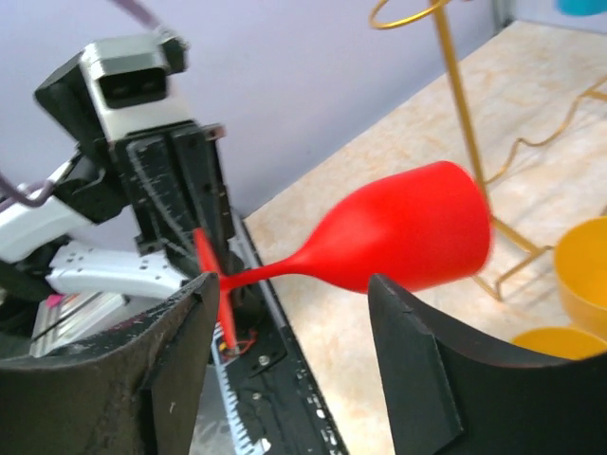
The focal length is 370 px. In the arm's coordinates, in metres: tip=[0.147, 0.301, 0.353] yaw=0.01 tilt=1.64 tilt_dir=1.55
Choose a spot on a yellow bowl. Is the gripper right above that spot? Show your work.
Yellow bowl: pixel (580, 253)
Going straight down, the gripper lands: below the picture
Error right in the picture ~ 0.156 m
Error up in the picture ~ 0.101 m
Picture right, in the arm's axes = (cos(yaw), sin(yaw)) = (cos(0.01), sin(0.01)) = (1.000, 0.010)
Picture up, in the arm's axes = (-sin(yaw), cos(yaw)) = (-0.010, 1.000)
Move = error right * picture right + error up * picture up = 0.156 * (1.000, 0.010) + 0.101 * (-0.010, 1.000) = (0.155, 0.103) m
Target = tip + move = (0.147, 0.301) + (0.155, 0.103) = (0.302, 0.404) m
Distance to move = sqrt(0.155**2 + 0.103**2) = 0.186 m
Lined up (within 0.02 m)? 0.186 >= 0.02, so no
